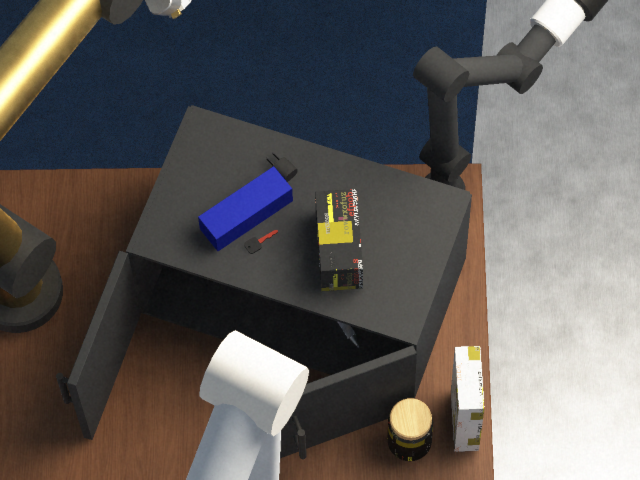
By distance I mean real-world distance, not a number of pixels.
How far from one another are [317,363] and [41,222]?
0.506 m

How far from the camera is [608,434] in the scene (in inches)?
178.39

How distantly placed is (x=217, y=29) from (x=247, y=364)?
47.85 inches

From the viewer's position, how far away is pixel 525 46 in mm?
3527

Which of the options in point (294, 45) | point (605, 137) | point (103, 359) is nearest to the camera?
point (103, 359)

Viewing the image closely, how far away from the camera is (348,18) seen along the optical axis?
3758 mm

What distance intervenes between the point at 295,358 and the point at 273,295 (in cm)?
22.4

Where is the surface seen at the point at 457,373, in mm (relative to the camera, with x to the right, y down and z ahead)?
(201, 195, 3405)

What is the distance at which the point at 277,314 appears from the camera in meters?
3.637

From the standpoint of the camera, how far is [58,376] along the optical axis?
3430 millimetres

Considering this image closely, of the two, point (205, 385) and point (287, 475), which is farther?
point (287, 475)

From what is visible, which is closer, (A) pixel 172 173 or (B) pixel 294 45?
(A) pixel 172 173

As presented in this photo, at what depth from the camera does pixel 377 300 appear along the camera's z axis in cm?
340.2

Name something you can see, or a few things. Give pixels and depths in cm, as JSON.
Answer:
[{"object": "box", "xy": [467, 398], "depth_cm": 338.8}, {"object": "plug", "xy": [284, 167], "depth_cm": 347.2}]

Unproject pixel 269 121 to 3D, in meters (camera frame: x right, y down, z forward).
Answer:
(-0.088, -0.207, 4.078)

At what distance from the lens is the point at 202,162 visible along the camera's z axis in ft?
11.491

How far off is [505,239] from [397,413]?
1.302 metres

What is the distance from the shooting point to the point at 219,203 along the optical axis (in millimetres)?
3425
